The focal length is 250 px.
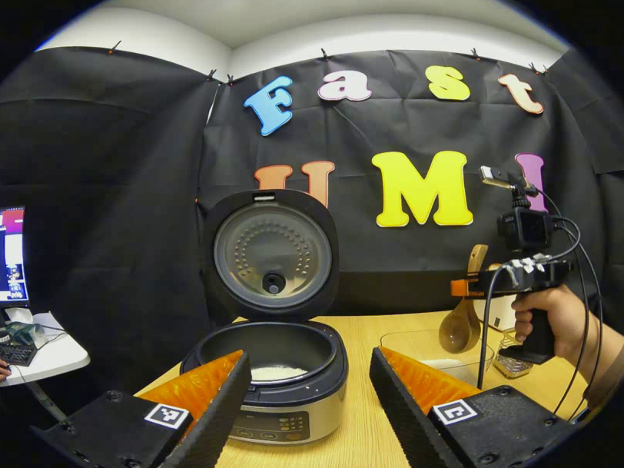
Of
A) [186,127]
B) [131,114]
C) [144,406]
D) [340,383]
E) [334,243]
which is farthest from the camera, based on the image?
[186,127]

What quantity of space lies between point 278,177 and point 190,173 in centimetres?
39.8

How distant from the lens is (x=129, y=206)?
0.703 metres

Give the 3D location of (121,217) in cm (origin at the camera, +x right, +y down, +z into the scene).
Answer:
(-68.3, -8.5, 67.7)

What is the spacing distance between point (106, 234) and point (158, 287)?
0.308 meters

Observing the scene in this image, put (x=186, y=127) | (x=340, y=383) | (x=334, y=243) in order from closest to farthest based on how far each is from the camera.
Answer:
1. (x=340, y=383)
2. (x=334, y=243)
3. (x=186, y=127)

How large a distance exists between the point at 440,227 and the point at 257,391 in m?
0.726

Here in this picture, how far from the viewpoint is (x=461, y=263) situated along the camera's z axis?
68.4 centimetres

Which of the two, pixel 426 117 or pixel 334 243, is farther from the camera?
pixel 426 117

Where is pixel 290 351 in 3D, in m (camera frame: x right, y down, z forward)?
(-0.037, 0.222, 0.362)

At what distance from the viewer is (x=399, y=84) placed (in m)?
0.738

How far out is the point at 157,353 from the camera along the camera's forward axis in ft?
2.322

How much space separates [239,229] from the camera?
36.0 centimetres

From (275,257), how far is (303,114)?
29.81 inches

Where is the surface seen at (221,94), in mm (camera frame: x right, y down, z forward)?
(-447, -802, 977)

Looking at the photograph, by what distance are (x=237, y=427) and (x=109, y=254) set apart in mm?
804

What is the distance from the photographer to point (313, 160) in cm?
84.1

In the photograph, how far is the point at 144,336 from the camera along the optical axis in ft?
2.259

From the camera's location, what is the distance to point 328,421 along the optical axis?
196mm

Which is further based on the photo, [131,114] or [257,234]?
[131,114]

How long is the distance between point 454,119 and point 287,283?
840 millimetres

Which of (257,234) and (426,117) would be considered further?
(426,117)

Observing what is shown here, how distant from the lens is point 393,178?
751 millimetres
